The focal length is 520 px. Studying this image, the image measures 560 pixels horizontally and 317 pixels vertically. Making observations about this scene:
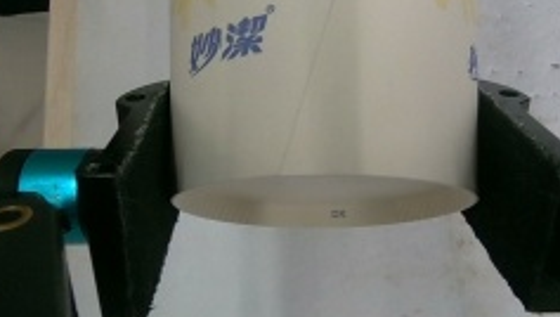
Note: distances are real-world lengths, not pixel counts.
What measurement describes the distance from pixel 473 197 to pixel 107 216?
6.0 cm

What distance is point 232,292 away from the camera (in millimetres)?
186

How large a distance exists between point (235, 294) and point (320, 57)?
0.441 ft

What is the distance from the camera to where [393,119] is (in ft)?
0.233

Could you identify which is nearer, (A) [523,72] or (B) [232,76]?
(B) [232,76]

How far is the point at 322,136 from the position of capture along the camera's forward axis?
0.069 meters

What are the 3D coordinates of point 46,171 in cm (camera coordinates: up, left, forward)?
(-0.2, 3.5, 7.7)

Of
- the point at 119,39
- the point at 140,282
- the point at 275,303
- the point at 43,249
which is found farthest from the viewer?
the point at 119,39

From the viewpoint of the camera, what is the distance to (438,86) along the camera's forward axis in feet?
0.247

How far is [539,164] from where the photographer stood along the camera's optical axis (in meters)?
0.073

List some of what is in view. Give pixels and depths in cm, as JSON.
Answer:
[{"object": "cup", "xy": [320, 41], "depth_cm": 6.9}]

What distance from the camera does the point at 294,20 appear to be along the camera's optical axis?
0.069 m

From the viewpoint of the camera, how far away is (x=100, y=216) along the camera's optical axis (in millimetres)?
74

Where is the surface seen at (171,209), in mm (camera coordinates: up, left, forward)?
(-9, 20, 96)

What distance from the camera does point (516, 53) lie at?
0.213 metres

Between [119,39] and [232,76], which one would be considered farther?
[119,39]

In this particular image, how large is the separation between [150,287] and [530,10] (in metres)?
0.202
